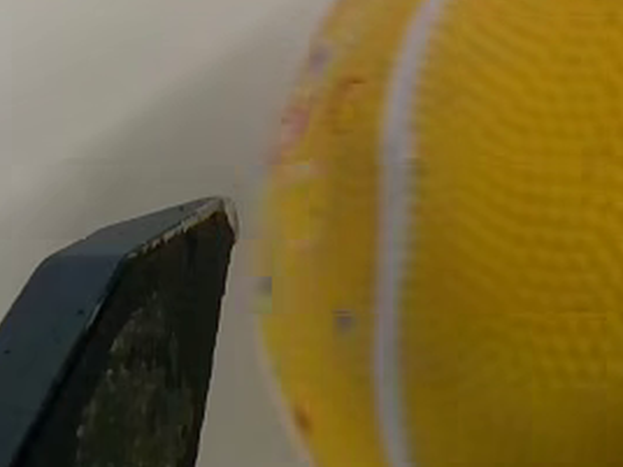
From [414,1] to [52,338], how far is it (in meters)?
0.056

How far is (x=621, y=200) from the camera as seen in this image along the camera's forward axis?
82 mm

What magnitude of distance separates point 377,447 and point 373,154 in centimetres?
3.3

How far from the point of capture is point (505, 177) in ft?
0.289

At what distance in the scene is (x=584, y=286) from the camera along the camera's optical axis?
84 mm

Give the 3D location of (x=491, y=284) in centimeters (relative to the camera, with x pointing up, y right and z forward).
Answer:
(-0.5, 1.8, 8.9)

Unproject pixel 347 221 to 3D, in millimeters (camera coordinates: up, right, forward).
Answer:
(1, 4, 106)

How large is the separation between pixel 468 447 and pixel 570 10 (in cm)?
4.7

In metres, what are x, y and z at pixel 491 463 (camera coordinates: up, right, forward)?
(-0.024, 0.019, 0.094)

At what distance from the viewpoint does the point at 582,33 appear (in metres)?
0.087

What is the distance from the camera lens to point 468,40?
0.307ft

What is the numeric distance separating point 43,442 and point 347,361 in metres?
0.049

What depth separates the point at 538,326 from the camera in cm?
8.7

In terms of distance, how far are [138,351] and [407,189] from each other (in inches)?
1.30

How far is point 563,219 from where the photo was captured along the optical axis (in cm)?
8.5

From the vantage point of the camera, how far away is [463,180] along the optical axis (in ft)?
0.298

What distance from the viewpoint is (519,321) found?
3.46 inches
